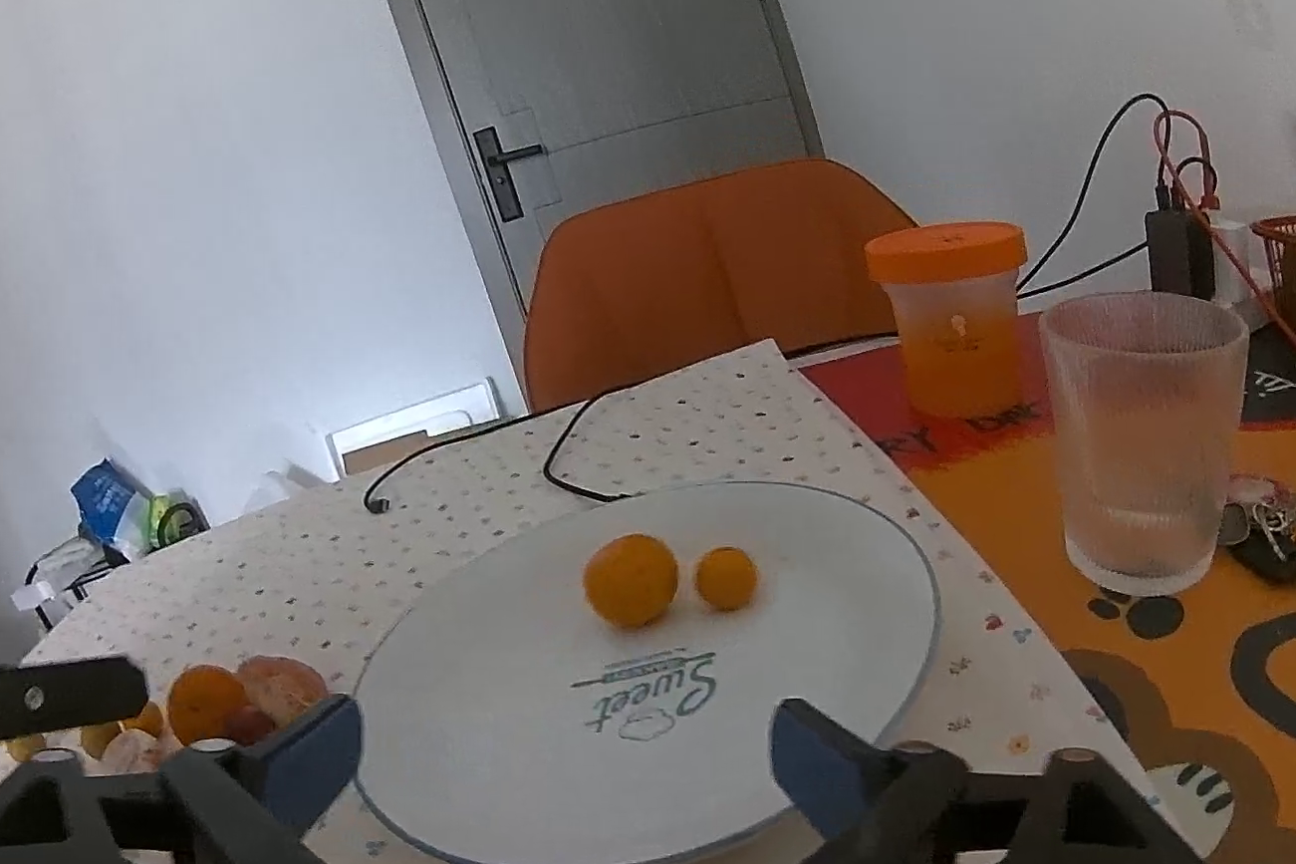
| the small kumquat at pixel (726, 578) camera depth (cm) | 29.2 |
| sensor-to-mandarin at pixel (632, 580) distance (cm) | 29.7 |
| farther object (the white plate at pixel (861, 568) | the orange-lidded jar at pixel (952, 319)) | orange-lidded jar |
